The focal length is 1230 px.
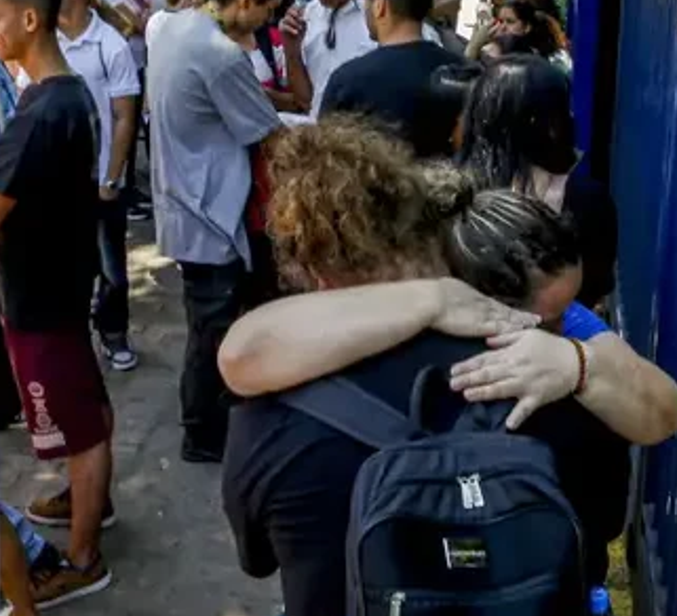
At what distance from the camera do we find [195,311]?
15.2 feet

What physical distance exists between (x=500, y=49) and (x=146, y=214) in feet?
10.2

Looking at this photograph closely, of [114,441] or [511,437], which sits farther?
[114,441]

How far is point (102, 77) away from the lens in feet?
17.7

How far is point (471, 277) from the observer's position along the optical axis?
6.18 feet

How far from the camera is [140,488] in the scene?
4589 mm

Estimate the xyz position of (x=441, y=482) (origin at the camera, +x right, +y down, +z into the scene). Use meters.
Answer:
(0.12, 0.21, 1.47)

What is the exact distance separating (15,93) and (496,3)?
2.60 m

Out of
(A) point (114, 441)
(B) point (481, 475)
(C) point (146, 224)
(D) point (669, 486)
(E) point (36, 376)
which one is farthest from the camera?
(C) point (146, 224)

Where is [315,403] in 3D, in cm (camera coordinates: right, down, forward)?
(-3, 13, 165)

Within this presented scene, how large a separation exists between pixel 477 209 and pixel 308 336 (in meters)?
0.43

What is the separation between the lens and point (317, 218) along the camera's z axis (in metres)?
1.82

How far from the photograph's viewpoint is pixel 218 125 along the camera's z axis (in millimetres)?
4451

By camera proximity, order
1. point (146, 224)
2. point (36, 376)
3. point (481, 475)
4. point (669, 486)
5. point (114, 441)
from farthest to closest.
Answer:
point (146, 224), point (114, 441), point (36, 376), point (669, 486), point (481, 475)

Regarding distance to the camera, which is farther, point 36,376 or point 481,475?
point 36,376

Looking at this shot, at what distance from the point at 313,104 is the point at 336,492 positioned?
395 cm

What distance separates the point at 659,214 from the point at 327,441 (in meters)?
2.01

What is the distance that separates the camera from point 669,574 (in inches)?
118

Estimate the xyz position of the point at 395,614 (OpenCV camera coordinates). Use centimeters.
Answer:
(7, 36, 146)

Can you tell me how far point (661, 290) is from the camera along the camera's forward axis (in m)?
3.23

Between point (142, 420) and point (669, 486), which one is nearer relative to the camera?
point (669, 486)

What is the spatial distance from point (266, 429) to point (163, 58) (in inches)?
116

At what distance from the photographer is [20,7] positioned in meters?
3.82
